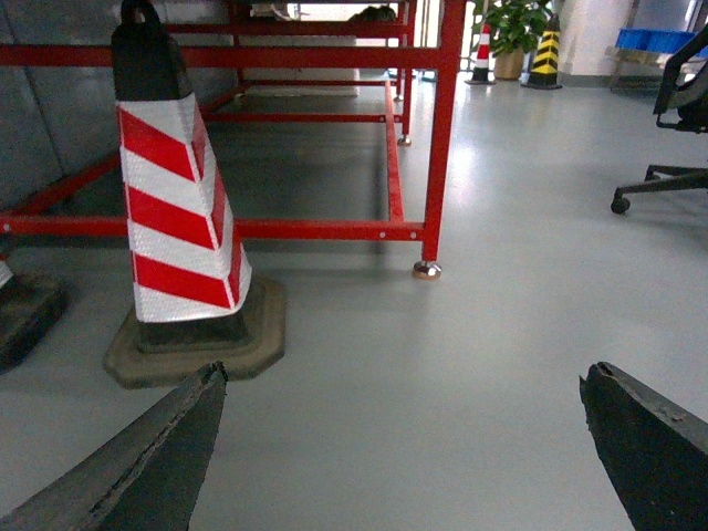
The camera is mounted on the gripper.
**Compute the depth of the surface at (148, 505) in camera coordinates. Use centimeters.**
Looks like 7.4cm.

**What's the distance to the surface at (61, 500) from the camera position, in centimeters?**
Looks like 6.4cm.

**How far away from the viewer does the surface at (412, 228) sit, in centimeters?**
I'd estimate 117.1cm.

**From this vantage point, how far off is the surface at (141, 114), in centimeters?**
The surface at (141, 114) sits about 73.6cm away.

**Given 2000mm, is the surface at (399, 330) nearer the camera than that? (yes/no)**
yes

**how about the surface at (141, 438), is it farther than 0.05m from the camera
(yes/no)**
yes

